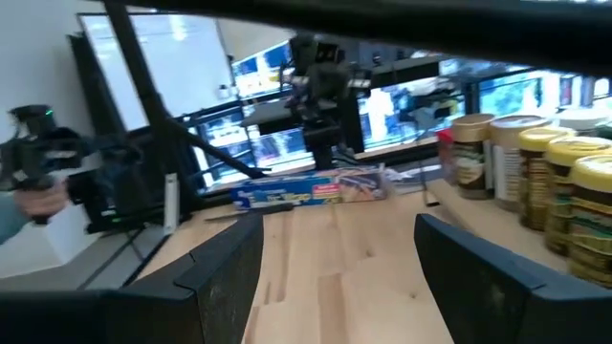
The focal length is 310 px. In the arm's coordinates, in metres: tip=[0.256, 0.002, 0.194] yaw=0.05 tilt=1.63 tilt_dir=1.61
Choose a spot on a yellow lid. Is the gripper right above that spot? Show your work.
Yellow lid: at (568, 148)
Spot straight below the gripper: below the picture
Gap right in the picture ≈ 0.208 m
Gap up in the picture ≈ 0.166 m
Picture right, in the arm's axes = (cos(yaw), sin(yaw)) = (cos(0.05), sin(0.05)) = (0.999, 0.050)
Picture up, in the arm's axes = (-sin(yaw), cos(yaw)) = (-0.050, 0.999)
Move = gap right · picture right + gap up · picture up = 0.208 · (0.999, 0.050) + 0.166 · (-0.050, 0.999) = (0.199, 0.176) m
New position = tip + move = (0.256, 0.002) + (0.199, 0.176) = (0.455, 0.178) m
Length of the move = √(0.199² + 0.176²) = 0.266 m
Lined up (within 0.02 m)? 0.266 ≥ 0.02, so no
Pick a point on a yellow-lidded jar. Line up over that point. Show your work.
Yellow-lidded jar: at (534, 138)
Spot straight below the gripper: below the picture
Gap right in the picture ≈ 0.211 m
Gap up in the picture ≈ 0.216 m
Picture right, in the arm's axes = (cos(yaw), sin(yaw)) = (cos(0.05), sin(0.05)) = (0.999, 0.050)
Picture up, in the arm's axes = (-sin(yaw), cos(yaw)) = (-0.050, 0.999)
Move = gap right · picture right + gap up · picture up = 0.211 · (0.999, 0.050) + 0.216 · (-0.050, 0.999) = (0.200, 0.226) m
New position = tip + move = (0.256, 0.002) + (0.200, 0.226) = (0.456, 0.228) m
Length of the move = √(0.200² + 0.226²) = 0.302 m
Already lined up (within 0.02 m)? 0.302 ≥ 0.02, so no
